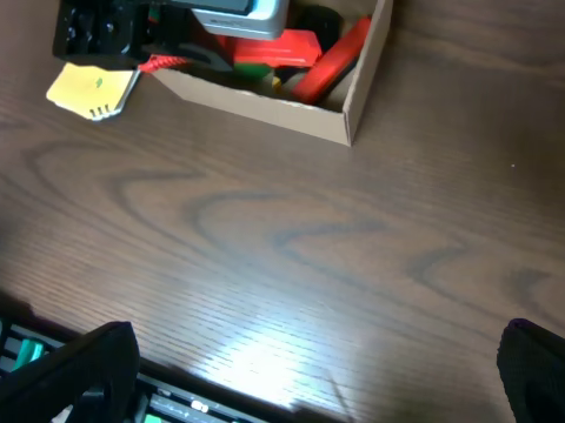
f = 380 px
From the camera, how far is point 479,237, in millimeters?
347 millimeters.
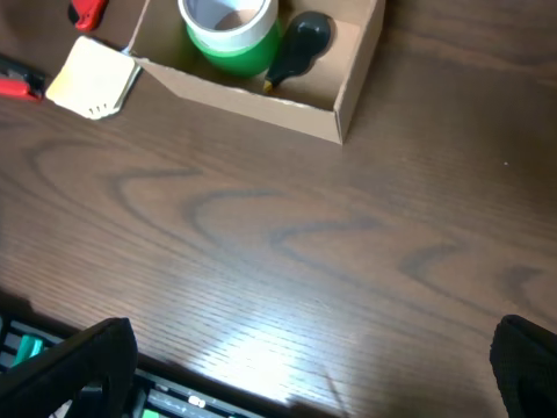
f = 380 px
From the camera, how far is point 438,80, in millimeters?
369 millimeters.
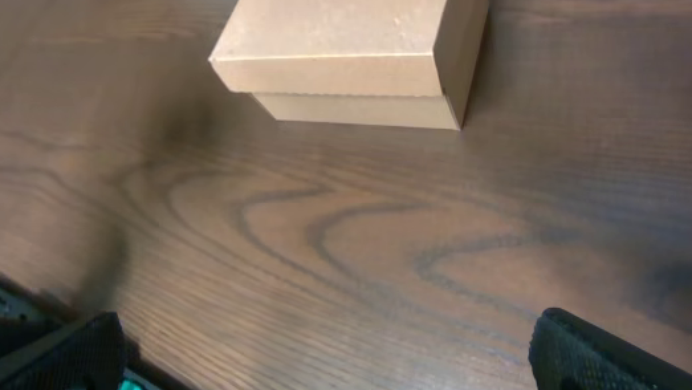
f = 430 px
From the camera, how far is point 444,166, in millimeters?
351 millimeters.
